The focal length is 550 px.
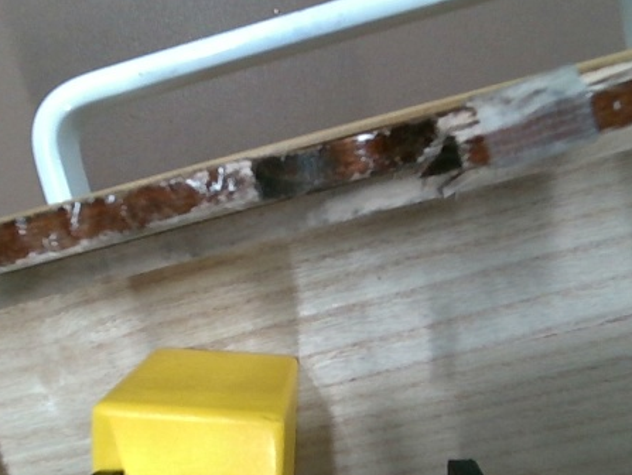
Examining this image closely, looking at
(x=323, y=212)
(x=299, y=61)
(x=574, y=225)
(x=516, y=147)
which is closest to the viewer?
(x=516, y=147)

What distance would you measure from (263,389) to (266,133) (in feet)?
0.534

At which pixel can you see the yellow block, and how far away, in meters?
[200, 461], 0.137 meters

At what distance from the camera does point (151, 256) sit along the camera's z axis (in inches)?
5.38

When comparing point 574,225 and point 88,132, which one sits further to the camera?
point 88,132

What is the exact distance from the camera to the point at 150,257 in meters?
0.137

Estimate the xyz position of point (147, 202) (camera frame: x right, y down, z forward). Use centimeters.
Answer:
(-3.2, -0.7, 10.6)

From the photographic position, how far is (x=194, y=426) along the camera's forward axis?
0.447 ft

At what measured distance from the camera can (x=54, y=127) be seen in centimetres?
14.3

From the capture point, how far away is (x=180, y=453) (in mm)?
137

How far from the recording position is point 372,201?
0.133 meters

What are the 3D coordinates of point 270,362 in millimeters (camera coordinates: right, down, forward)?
(-14, 40, 173)

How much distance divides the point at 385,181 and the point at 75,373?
12.7 cm

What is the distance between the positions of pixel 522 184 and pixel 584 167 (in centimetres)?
1.9

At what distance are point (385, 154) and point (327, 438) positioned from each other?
0.355 feet

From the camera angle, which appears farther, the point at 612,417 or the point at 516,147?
the point at 612,417

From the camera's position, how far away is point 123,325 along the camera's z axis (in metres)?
0.181

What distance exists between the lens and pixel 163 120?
283 mm
